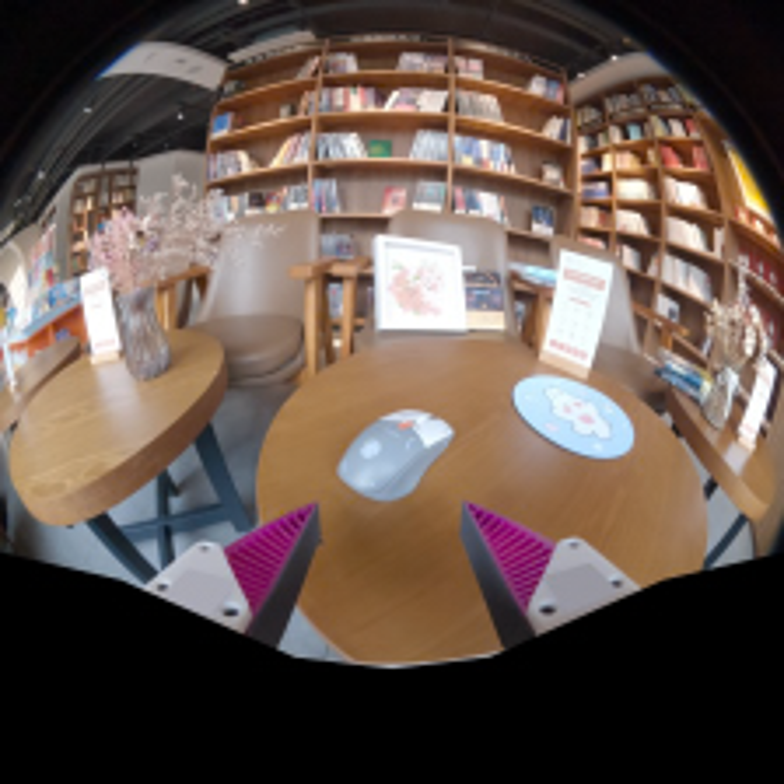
* **the grey computer mouse near (393, 453) grasp width:** 2.4 in.
* **the grey computer mouse near (393, 453) camera distance:** 10.0 in.
